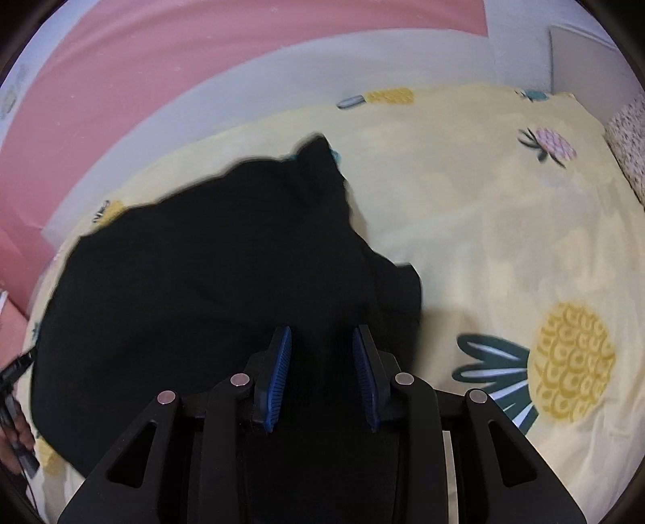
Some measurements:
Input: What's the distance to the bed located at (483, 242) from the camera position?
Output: 190 millimeters
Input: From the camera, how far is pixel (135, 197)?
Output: 438 millimeters
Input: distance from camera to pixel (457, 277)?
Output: 178 millimeters
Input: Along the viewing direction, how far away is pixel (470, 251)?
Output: 188 millimeters
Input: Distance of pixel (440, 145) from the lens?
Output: 296 millimeters
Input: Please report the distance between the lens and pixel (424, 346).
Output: 155 millimeters
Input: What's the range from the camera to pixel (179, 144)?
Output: 476 millimeters
